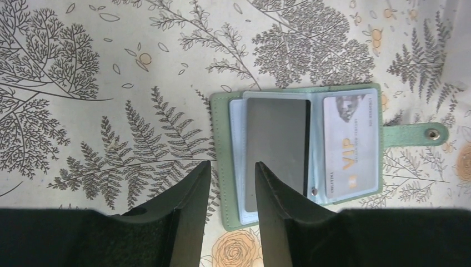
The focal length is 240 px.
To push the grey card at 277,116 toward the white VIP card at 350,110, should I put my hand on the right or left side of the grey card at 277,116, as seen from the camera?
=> left
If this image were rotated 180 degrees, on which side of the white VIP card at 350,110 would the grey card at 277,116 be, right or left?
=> right
